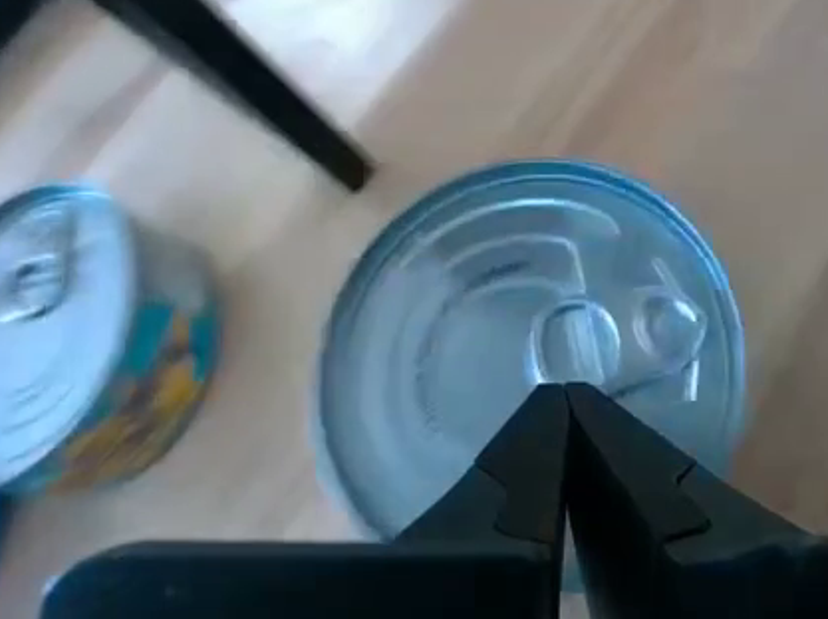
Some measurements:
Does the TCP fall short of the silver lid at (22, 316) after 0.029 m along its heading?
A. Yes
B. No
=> A. Yes
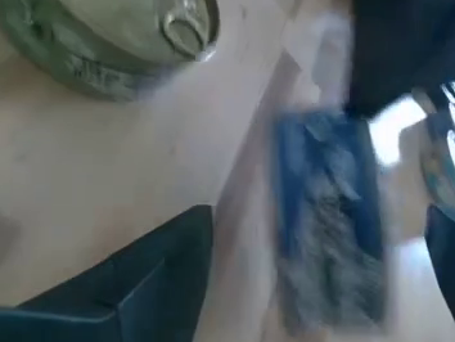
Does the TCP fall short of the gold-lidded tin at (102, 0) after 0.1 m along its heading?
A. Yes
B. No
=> B. No
